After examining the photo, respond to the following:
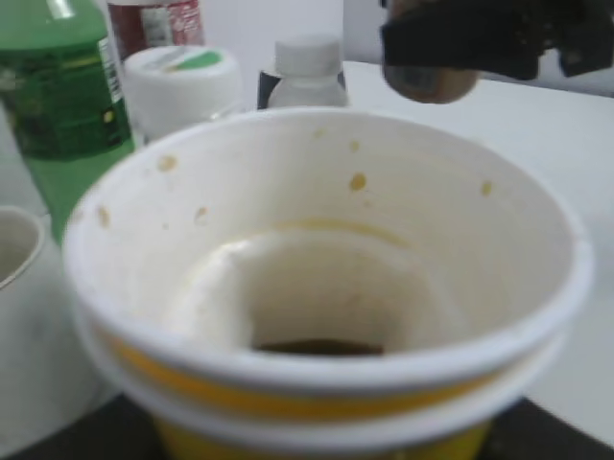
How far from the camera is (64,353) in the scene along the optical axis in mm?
209

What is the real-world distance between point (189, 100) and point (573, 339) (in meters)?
0.245

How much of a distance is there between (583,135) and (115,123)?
44.6 centimetres

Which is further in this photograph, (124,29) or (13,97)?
(124,29)

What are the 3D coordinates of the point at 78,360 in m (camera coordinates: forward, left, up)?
(0.219, 0.105, -0.067)

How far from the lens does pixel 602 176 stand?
1.345 ft

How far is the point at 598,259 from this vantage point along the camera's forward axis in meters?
0.316

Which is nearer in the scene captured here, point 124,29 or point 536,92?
point 124,29

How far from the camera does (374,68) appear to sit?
680 mm

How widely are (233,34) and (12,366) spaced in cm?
43.1

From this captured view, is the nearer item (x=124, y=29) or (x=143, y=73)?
(x=143, y=73)

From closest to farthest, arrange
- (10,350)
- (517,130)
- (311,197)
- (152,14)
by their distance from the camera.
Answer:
1. (311,197)
2. (10,350)
3. (152,14)
4. (517,130)

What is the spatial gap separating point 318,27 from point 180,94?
0.598m

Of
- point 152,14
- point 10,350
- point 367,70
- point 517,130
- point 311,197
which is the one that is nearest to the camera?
point 311,197

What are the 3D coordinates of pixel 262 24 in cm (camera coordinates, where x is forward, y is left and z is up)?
(56.7, 5.3, 22.7)

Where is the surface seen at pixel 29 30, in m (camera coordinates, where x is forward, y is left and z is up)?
(0.229, 0.133, 0.088)

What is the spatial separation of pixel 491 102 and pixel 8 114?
1.645ft

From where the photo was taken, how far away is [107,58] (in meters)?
0.251

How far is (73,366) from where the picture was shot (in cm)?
21.6

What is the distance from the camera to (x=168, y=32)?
307mm

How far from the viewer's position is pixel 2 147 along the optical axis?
0.336 meters

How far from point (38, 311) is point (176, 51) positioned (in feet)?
0.407

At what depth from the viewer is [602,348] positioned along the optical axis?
257 millimetres
